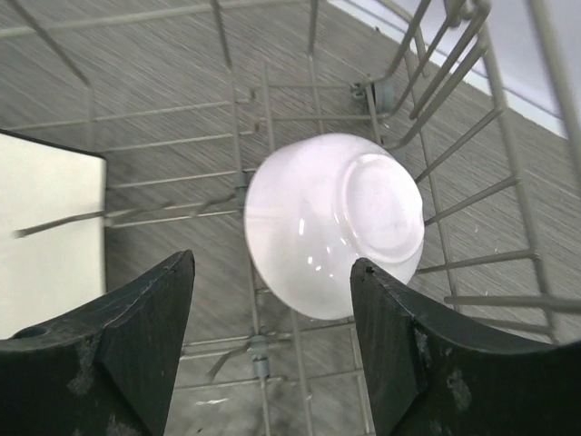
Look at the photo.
Operator: Does the end effector need a leftward or rightward shift to align with the white bowl near x=333, y=211? Reply in plain English.
Robot: Right.
Operator: What's the approach distance from the fingertips to the white bowl near x=333, y=211? No need to be exact. Reply in plain English.
Robot: The white bowl near x=333, y=211: 4 centimeters.
